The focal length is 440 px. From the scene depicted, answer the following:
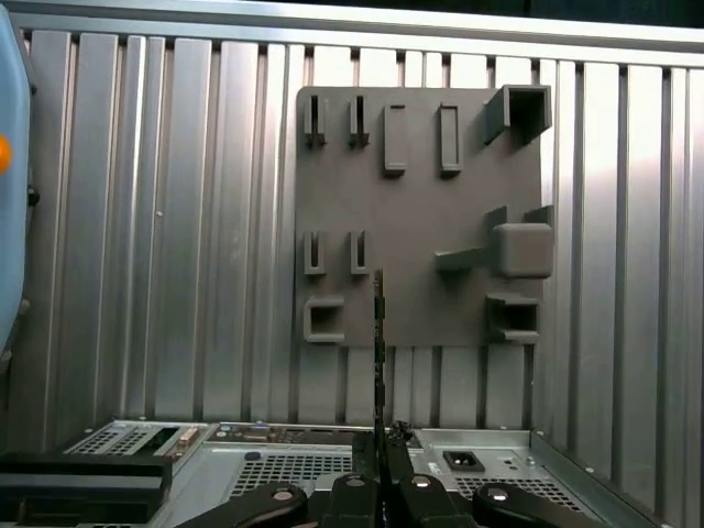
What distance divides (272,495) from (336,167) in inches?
11.60

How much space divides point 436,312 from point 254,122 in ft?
0.725

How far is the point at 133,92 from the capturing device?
0.364 metres

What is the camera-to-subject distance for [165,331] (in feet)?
1.179

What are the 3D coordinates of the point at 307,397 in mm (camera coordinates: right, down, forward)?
(-36, 106, 362)

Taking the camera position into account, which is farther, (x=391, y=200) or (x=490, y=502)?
(x=391, y=200)

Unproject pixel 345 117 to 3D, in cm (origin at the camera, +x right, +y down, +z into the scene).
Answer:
(-0.4, -12.8, 36.5)

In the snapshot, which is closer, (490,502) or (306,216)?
(490,502)

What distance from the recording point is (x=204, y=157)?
0.364 metres

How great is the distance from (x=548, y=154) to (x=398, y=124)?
135mm

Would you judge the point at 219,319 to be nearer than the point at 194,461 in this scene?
No

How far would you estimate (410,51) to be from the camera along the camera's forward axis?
376mm

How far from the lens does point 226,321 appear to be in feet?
1.185

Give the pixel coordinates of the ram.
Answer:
(381, 341)

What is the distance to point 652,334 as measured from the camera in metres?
0.375

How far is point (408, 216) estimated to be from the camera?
363 mm

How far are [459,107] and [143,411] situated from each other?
36.1cm

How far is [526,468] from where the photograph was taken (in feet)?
1.055
